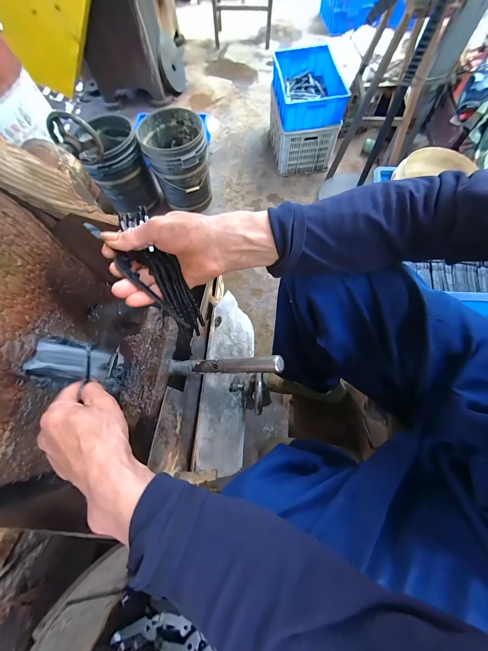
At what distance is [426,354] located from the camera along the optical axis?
31.6cm

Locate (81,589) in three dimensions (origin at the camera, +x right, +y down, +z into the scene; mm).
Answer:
(-215, 349, 318)

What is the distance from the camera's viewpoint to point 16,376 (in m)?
0.348

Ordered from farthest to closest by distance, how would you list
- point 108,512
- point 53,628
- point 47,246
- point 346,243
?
point 47,246 → point 53,628 → point 346,243 → point 108,512

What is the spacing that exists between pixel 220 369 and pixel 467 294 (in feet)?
1.573

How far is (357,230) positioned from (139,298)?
0.808 ft

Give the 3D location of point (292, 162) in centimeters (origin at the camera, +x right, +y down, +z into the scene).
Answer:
(33.3, -111.5, 164.3)

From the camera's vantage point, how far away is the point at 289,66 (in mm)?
1490

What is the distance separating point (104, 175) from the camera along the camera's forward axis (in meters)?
1.340

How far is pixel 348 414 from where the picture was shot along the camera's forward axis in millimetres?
681

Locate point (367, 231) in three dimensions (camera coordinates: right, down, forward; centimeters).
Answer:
(13.1, -10.0, 25.5)

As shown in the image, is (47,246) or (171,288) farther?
(47,246)

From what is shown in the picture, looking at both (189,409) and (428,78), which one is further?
(428,78)

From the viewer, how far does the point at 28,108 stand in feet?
3.899

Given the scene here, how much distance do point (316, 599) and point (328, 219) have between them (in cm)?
30.9

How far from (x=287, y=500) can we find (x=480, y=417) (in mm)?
224

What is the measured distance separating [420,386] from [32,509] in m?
0.548

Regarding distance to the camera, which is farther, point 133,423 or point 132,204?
point 132,204

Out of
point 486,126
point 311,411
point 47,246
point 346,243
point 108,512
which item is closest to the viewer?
point 108,512

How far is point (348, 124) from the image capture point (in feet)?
5.986

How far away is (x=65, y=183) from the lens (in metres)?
0.394

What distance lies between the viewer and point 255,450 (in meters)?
1.097

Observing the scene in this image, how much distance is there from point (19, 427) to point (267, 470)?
1.221ft
